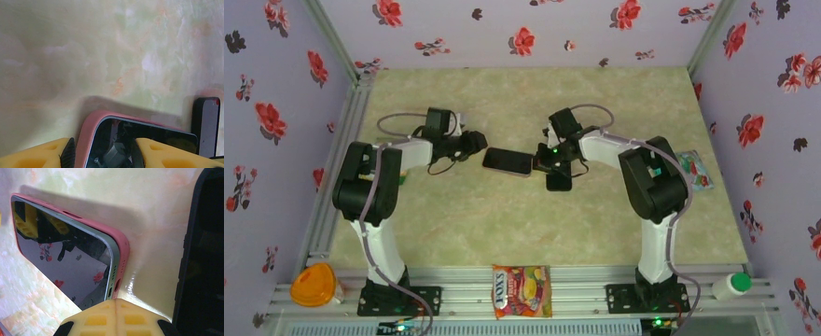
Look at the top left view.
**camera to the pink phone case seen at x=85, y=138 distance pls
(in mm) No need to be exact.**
114 mm

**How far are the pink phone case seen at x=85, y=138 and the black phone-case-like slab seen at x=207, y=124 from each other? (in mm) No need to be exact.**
204 mm

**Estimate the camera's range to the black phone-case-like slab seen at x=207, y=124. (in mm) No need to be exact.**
258 mm

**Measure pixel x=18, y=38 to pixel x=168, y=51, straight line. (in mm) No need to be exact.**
150 mm

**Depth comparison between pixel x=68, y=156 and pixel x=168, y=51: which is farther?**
pixel x=168, y=51

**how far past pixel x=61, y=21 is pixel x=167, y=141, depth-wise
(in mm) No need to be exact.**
70 mm

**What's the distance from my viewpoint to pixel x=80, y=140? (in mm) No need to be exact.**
117 mm

